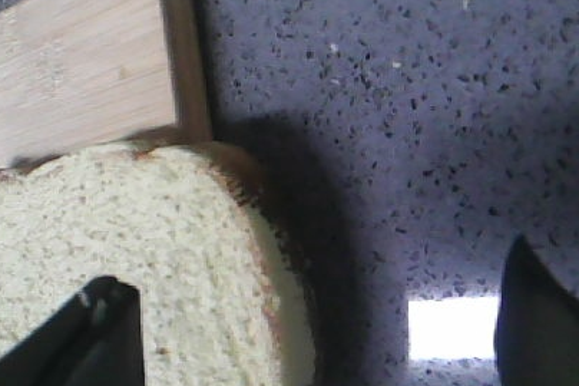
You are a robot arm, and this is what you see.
Relative to the gripper, is the bread on the left? Return a boolean. True
How far in front of the end effector tip, along its axis, is the bread? Reply in plain English. The bread: 8.4 centimeters.
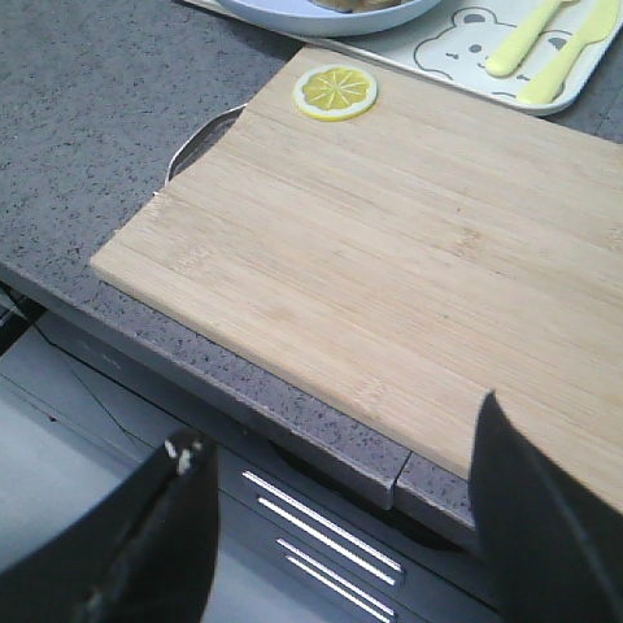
Relative to the gripper, is the plate at pixel (361, 25) on the left? Return a boolean. False
How far in front of the end effector tip, along its axis, is the plate at pixel (361, 25)? Reply in plain English. The plate at pixel (361, 25): 40.7 centimeters.
